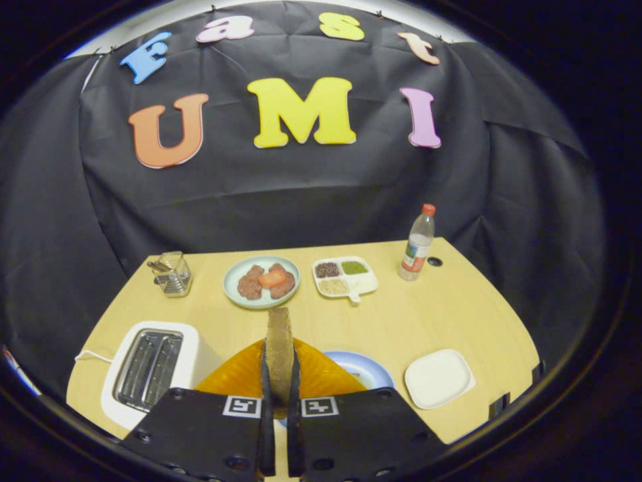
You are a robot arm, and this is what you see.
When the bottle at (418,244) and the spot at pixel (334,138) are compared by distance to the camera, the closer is the bottle at (418,244).
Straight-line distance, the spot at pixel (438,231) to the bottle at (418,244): 542 millimetres.
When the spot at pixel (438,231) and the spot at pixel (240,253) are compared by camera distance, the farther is the spot at pixel (438,231).
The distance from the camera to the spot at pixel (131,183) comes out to 538 millimetres.
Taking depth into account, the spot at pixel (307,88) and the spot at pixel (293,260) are 682 millimetres apart.
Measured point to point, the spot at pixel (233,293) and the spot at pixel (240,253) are 237 millimetres apart.
